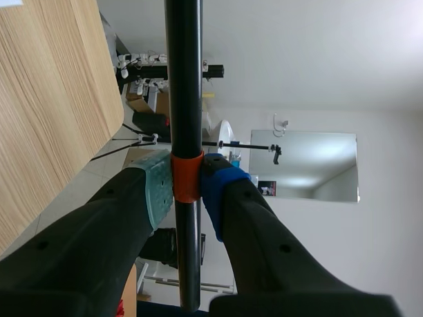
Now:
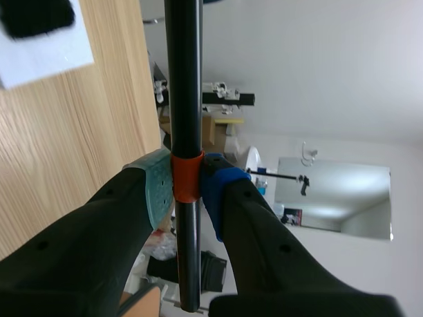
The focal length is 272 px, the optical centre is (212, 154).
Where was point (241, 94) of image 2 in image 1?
[209, 66]
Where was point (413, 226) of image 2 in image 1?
[378, 188]
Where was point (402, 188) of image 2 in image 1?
[368, 154]
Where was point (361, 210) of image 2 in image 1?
[330, 177]
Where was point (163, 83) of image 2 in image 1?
[127, 57]
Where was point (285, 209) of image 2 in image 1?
[260, 181]
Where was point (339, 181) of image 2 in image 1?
[309, 151]
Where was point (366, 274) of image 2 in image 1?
[337, 236]
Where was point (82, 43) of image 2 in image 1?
out of view
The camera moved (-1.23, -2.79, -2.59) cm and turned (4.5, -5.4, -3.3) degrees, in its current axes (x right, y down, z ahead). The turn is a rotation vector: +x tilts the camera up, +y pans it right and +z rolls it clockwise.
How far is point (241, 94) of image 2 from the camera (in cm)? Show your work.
Same point in image 1: (209, 66)
Lens distortion: small
Without the rotation = (209, 66) rotated by (-4.5, 5.4, 3.3) degrees = (239, 89)
Disparity in y = 89 - 94 = -5 px, too small to triangulate
Depth by eye ~ 178.9 cm
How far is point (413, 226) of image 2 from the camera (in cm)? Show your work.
Same point in image 1: (378, 188)
Lens distortion: small
Without the rotation = (378, 188) rotated by (-4.5, 5.4, 3.3) degrees = (415, 224)
Disparity in x = 415 - 413 = 2 px, too small to triangulate
Depth by eye ~ 213.0 cm
